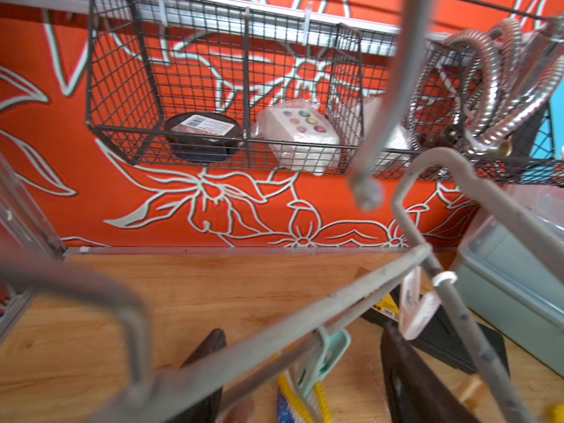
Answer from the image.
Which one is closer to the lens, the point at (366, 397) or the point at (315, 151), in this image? point at (315, 151)
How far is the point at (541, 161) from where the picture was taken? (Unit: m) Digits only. 0.235
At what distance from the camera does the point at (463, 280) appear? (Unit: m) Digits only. 0.421
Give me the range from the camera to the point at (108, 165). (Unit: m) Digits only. 0.415
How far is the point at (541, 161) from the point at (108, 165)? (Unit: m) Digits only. 0.597
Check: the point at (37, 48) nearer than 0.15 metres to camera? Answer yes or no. no
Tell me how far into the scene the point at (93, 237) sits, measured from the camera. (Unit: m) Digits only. 0.509
